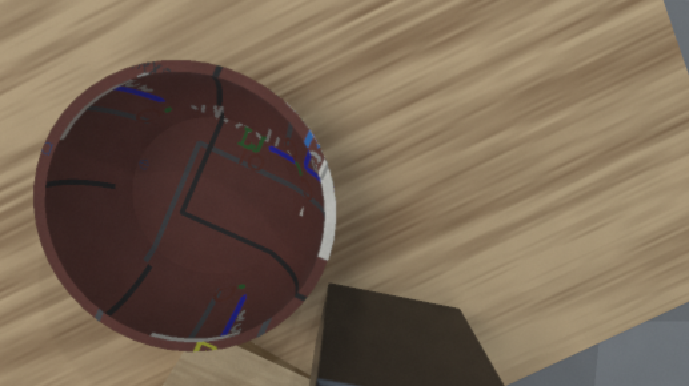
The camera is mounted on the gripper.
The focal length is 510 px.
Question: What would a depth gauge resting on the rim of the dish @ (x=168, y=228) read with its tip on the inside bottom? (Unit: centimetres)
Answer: 2.8 cm

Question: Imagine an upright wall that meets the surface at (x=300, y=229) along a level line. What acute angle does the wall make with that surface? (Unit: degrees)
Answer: 38 degrees

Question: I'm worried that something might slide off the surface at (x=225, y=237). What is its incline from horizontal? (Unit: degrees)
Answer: 0 degrees

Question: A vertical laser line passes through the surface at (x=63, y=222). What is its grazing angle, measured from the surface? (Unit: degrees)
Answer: 8 degrees

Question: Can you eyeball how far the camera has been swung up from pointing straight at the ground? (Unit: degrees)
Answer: 8 degrees

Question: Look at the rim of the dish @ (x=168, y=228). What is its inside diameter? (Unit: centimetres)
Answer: 7.7 cm

